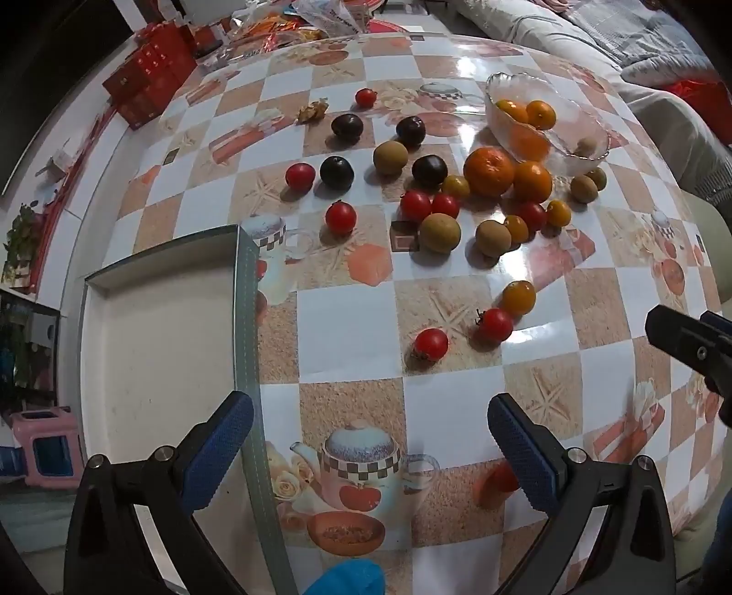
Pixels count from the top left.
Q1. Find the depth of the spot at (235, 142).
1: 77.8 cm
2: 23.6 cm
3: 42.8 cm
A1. 2

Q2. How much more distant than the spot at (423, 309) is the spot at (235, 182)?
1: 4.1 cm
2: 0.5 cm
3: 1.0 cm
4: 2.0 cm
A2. 1

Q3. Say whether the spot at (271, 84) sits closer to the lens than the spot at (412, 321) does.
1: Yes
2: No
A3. 2

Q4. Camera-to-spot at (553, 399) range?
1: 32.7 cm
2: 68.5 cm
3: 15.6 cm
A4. 3

